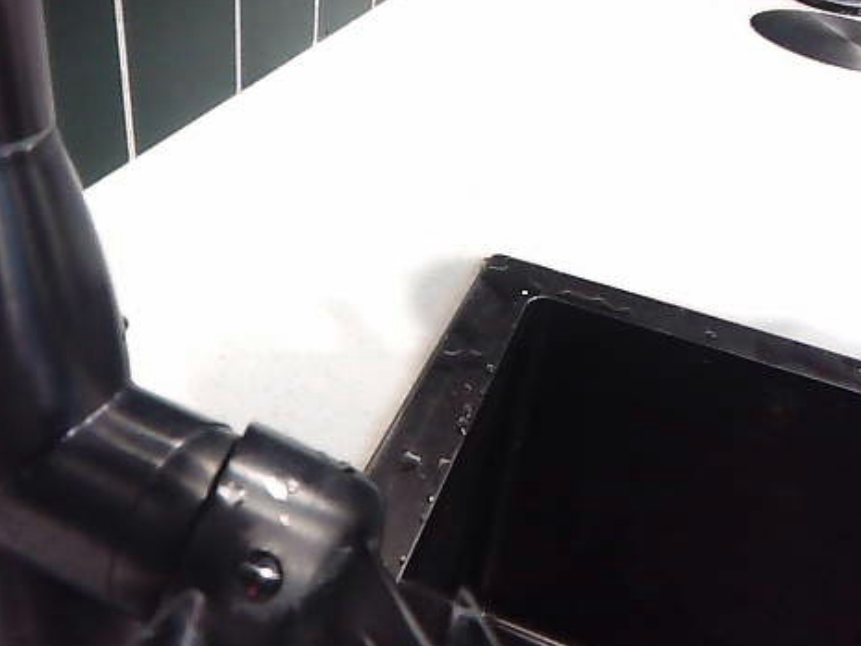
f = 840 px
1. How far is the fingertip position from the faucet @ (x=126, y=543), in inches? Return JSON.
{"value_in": 2.5}
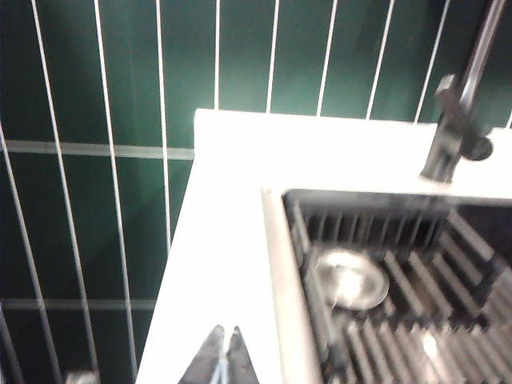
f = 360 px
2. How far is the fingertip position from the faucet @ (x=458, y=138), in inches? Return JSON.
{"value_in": 16.9}
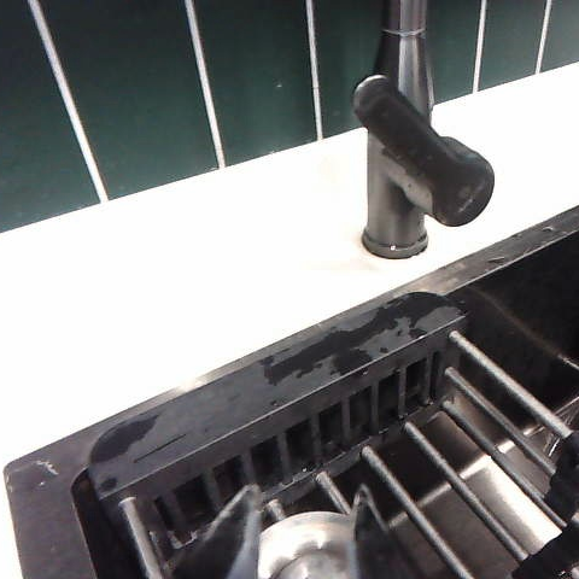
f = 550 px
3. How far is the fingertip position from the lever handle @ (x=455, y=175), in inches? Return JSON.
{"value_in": 8.8}
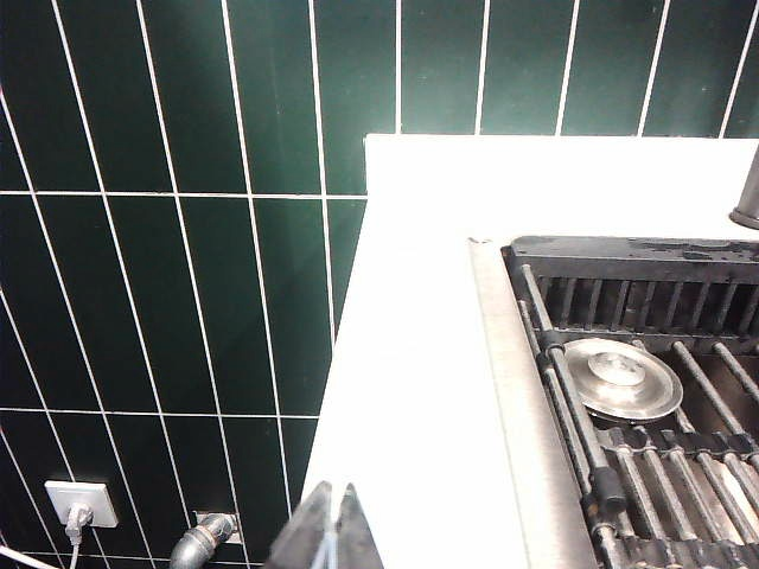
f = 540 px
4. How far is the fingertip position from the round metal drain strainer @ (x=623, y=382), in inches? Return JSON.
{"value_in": 12.3}
